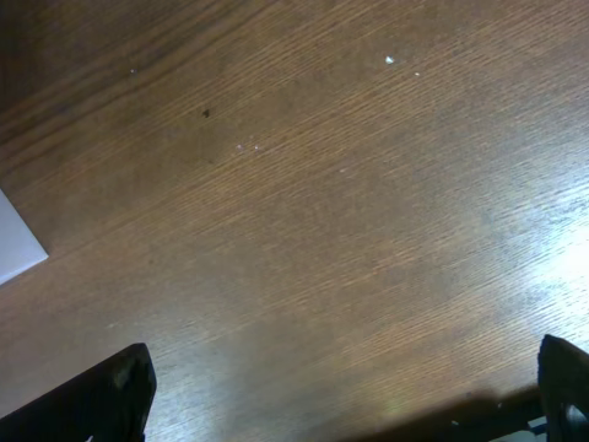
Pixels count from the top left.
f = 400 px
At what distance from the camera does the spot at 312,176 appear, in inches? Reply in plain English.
Maybe 10.4 in.
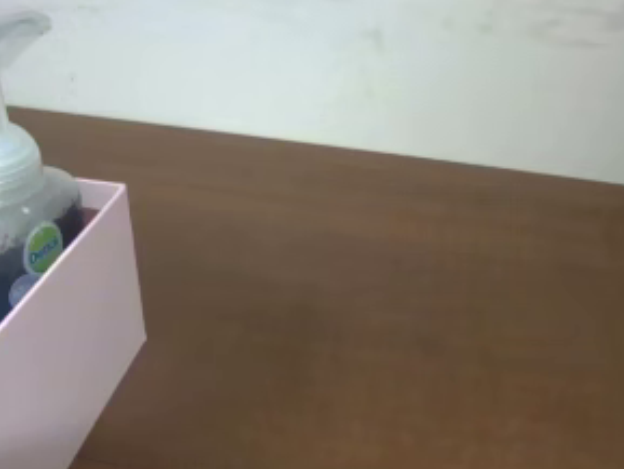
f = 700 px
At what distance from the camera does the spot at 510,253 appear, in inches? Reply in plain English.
Maybe 18.8 in.
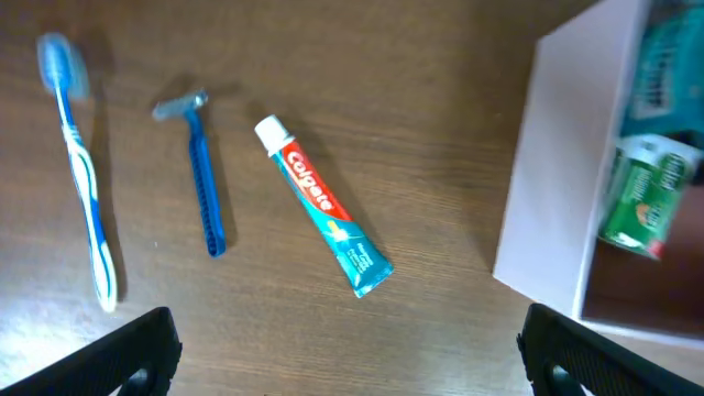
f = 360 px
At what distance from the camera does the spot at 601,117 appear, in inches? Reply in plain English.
Maybe 7.8 in.
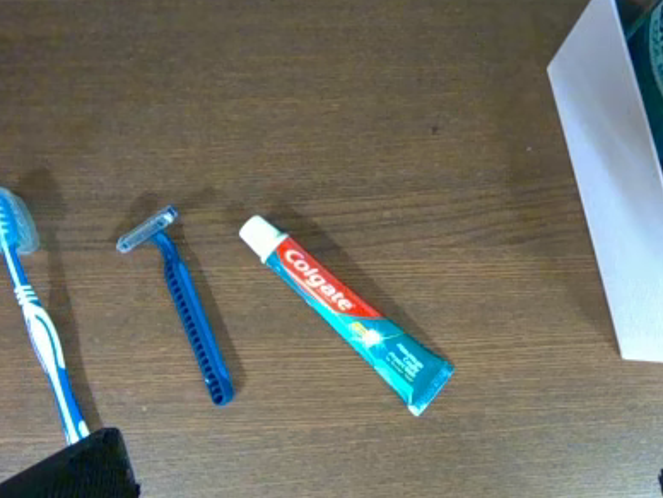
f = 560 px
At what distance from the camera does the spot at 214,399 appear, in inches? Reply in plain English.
Maybe 12.5 in.
